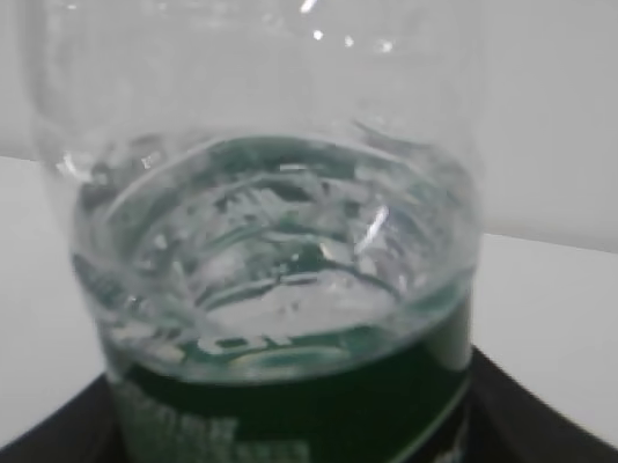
- Tell me how far into the scene the spot at pixel (x=166, y=30) sits, measured from the camera.
- Somewhere near 17.9 inches.
- what is distance of the spot at pixel (x=610, y=32) to the camera
- 14.3 inches or so.
- What's the depth of the spot at pixel (x=8, y=82) in this frame?
- Somewhere near 21.6 inches.
- Give me the range from the camera to the spot at pixel (x=458, y=71).
- Roughly 16.0 inches from the viewpoint.
- How far from the camera would you say the spot at pixel (x=514, y=193) is?
- Around 17.6 inches.
- Does the spot at pixel (x=72, y=340) lie farther from the camera than the spot at pixel (x=36, y=152)?
- no
- How far is the spot at pixel (x=8, y=82) away from the spot at pixel (x=514, y=193)?
- Roughly 18.8 inches in a straight line.
